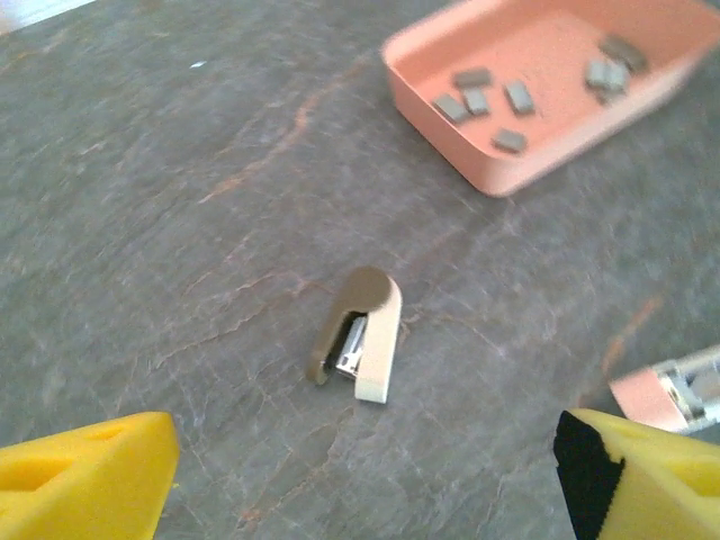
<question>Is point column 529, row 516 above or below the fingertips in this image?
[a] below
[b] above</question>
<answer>[a] below</answer>
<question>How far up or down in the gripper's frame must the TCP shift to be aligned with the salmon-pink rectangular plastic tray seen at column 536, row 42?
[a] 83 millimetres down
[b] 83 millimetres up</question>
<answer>[b] 83 millimetres up</answer>
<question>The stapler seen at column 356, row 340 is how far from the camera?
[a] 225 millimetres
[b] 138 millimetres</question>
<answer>[a] 225 millimetres</answer>
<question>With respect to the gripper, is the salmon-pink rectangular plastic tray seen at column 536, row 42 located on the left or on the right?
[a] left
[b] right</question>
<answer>[b] right</answer>
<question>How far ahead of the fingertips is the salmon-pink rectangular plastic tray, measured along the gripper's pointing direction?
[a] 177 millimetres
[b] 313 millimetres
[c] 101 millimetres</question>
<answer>[b] 313 millimetres</answer>
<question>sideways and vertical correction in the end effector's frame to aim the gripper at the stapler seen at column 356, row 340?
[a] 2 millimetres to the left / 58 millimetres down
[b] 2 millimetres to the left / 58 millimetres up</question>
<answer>[a] 2 millimetres to the left / 58 millimetres down</answer>
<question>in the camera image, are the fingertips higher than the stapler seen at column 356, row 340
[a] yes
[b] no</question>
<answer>[b] no</answer>
